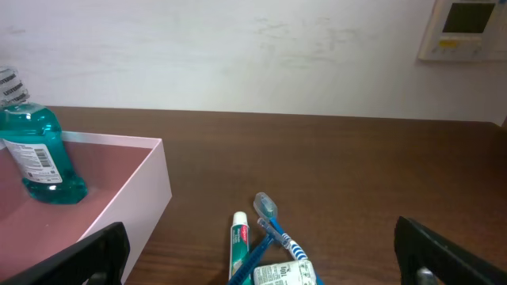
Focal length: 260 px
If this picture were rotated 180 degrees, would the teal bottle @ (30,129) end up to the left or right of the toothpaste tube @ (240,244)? right
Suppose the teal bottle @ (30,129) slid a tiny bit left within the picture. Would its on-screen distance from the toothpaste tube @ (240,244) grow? yes
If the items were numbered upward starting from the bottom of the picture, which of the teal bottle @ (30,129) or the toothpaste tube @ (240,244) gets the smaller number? the toothpaste tube
